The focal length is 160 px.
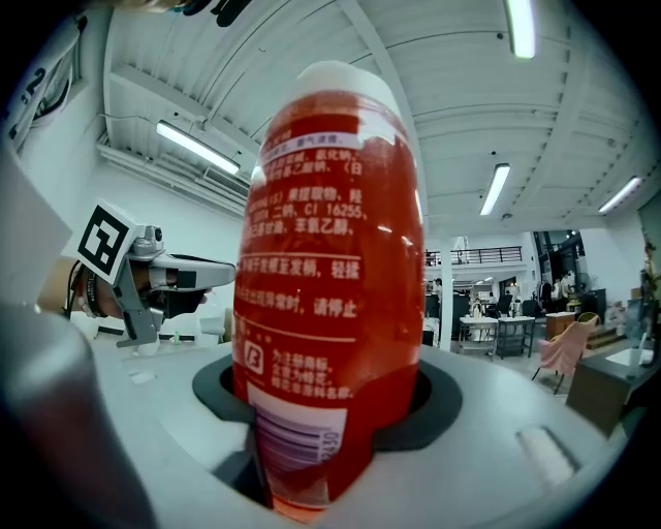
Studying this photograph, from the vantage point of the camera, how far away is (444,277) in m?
2.85

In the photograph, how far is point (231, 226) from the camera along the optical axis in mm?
2807

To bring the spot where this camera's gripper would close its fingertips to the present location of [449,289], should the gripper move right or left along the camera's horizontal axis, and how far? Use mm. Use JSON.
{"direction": "right", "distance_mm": 2505}

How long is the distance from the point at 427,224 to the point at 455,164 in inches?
58.77

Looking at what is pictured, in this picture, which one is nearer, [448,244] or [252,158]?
[252,158]

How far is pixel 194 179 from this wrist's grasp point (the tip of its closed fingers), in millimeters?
3043

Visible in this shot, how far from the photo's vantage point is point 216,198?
7.243 ft

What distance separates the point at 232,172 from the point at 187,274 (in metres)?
2.22

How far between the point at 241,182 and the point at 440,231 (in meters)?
4.13

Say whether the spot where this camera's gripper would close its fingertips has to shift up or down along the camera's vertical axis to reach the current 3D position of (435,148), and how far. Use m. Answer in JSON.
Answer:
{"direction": "up", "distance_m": 1.367}

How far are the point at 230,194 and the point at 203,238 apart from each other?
93.1 cm

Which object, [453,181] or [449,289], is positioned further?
[449,289]

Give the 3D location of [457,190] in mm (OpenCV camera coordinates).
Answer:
(2019, -1119, 1924)

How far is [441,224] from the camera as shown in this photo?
303.2 cm

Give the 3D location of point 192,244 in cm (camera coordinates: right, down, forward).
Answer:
(-236.5, -29.7, 218.7)

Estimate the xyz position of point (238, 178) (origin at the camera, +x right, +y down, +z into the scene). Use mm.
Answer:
(-1441, -1320, 2093)

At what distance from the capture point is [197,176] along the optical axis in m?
1.85

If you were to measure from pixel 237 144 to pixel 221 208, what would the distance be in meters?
1.50

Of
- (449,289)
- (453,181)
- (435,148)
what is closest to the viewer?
(435,148)

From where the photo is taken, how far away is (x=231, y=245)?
280.1cm

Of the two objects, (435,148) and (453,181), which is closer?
(435,148)

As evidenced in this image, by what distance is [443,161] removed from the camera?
1.50 m

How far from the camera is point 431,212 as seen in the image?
8.669 ft

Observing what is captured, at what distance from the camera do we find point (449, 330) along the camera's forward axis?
250.5cm

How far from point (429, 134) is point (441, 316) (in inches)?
126.30

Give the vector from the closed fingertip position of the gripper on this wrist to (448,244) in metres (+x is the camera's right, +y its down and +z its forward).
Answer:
(2.658, -0.433, 2.840)

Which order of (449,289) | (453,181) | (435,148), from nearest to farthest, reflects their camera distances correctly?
(435,148), (453,181), (449,289)
